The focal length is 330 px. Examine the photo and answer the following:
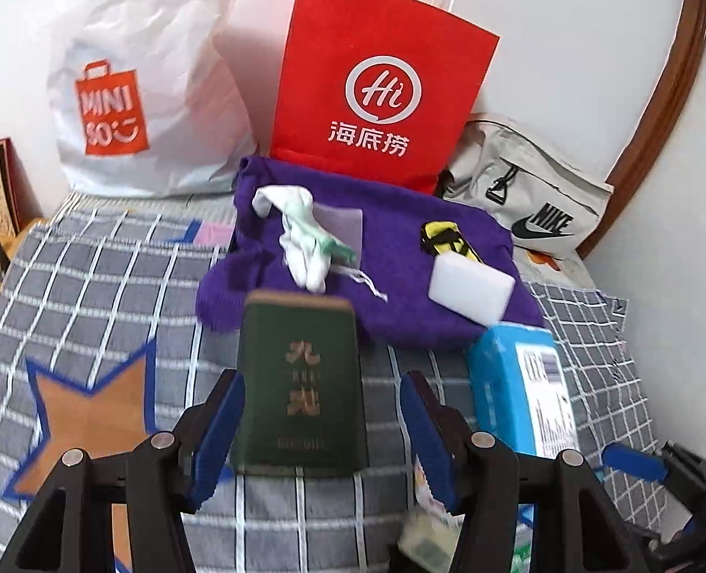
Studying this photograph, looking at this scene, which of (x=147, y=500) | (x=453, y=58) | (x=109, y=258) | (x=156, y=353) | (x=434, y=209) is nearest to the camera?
(x=147, y=500)

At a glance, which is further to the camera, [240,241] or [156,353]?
[240,241]

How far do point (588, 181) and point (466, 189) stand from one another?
0.236m

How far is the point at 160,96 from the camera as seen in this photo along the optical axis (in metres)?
0.208

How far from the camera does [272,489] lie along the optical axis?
0.187 metres

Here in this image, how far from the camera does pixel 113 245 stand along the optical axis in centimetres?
26.3

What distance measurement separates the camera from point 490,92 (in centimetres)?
42.2

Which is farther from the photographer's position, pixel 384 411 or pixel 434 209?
pixel 434 209

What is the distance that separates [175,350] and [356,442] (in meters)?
0.158

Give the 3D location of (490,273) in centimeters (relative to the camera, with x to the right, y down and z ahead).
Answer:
(13.3, -1.3, 29.4)

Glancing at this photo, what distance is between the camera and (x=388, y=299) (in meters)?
0.320

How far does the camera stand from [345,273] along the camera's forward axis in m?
0.322

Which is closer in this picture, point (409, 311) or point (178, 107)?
point (178, 107)

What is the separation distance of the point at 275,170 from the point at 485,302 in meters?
0.276

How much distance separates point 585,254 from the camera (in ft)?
2.177

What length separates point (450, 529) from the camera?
0.168 metres

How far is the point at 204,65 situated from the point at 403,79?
0.206m

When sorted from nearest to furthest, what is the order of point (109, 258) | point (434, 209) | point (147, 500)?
point (147, 500), point (109, 258), point (434, 209)

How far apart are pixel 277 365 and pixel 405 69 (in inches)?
12.56

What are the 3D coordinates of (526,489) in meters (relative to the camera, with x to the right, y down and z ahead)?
(0.047, 0.052, 0.063)

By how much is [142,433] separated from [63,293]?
16.2cm

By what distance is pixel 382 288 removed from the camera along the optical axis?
1.072 ft

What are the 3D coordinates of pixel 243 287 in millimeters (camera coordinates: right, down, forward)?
(-90, 1, 259)
